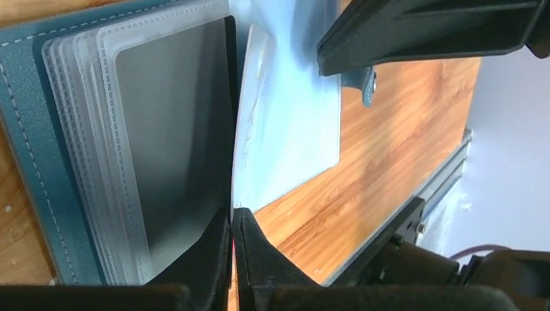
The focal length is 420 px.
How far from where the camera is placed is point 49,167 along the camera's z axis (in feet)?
0.35

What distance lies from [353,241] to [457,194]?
0.40m

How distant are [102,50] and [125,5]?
0.03m

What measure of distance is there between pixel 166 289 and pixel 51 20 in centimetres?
9.1

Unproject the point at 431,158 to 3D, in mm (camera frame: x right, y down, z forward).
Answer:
(169, 3, 472)

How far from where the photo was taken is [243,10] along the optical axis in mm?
145

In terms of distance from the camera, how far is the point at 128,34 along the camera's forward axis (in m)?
0.10

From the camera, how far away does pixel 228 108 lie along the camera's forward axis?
147 millimetres

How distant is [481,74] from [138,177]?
58.7cm

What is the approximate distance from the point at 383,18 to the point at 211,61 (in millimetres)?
73

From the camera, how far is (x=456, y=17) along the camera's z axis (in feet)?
0.57

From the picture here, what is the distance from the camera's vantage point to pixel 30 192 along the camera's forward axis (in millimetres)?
105

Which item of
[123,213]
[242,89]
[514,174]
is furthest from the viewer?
[514,174]

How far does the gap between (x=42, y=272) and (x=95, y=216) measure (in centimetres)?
2.6

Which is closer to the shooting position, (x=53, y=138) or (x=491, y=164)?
(x=53, y=138)

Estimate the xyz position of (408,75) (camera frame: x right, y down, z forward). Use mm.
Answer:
(104, -62, 337)

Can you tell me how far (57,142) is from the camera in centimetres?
10.6

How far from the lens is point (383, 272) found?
1.248 ft

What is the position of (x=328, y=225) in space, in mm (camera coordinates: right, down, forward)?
(36, 49, 290)

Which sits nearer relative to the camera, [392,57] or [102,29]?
[102,29]

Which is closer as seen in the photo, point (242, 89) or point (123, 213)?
point (123, 213)

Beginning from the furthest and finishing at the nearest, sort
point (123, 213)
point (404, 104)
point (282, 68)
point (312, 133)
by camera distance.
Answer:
1. point (404, 104)
2. point (312, 133)
3. point (282, 68)
4. point (123, 213)

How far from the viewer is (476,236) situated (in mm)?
684
